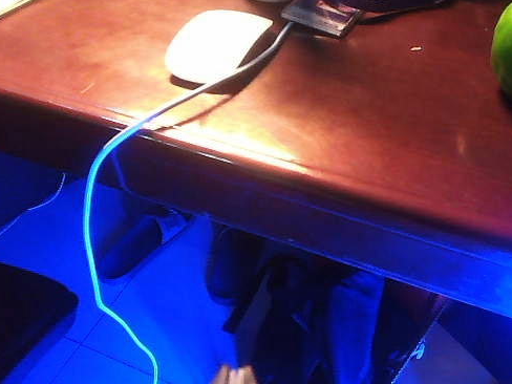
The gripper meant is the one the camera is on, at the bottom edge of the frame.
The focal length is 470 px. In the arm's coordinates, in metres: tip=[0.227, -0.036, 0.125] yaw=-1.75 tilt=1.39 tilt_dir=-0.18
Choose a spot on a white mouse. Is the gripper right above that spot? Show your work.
White mouse: pixel (215, 44)
Spot straight below the gripper: below the picture
Error right in the picture ≈ -0.046 m
Error up in the picture ≈ 0.303 m
Picture right, in the arm's axes = (cos(yaw), sin(yaw)) = (cos(-1.75), sin(-1.75)) = (-0.178, -0.984)
Picture up, in the arm's axes = (-sin(yaw), cos(yaw)) = (0.984, -0.178)
Move = error right × picture right + error up × picture up = -0.046 × (-0.178, -0.984) + 0.303 × (0.984, -0.178) = (0.306, -0.009) m
Goal = tip + move = (0.227, -0.036) + (0.306, -0.009) = (0.533, -0.045) m
Distance to move = √(0.306² + (-0.009)²) = 0.306 m
Lined up (within 0.02 m)? 0.306 ≥ 0.02, so no
